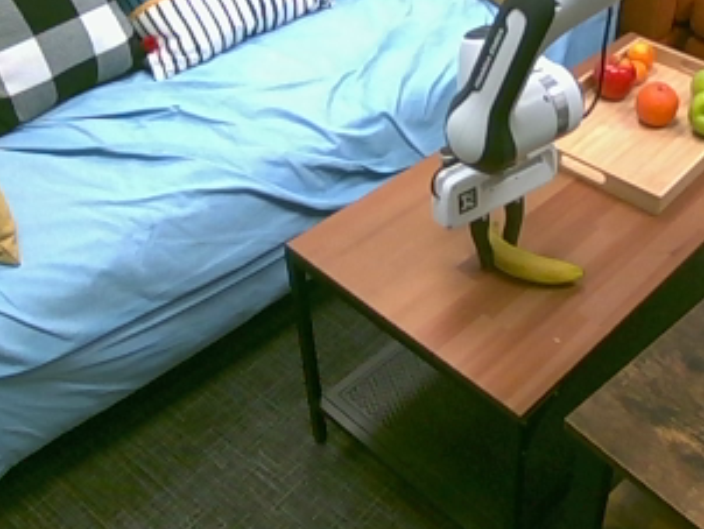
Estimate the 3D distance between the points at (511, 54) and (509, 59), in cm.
0.6
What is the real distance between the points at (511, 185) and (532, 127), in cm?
21.0
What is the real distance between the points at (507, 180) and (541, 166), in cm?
6.4
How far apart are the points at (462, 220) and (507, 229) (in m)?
0.118
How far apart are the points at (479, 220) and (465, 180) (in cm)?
7.8
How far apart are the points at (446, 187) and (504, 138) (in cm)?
17.8
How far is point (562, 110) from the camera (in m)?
1.098
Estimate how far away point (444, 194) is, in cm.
119.2
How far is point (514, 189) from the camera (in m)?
1.265
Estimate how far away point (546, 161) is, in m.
1.289
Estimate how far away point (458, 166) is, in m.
1.204
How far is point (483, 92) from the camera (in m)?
1.036
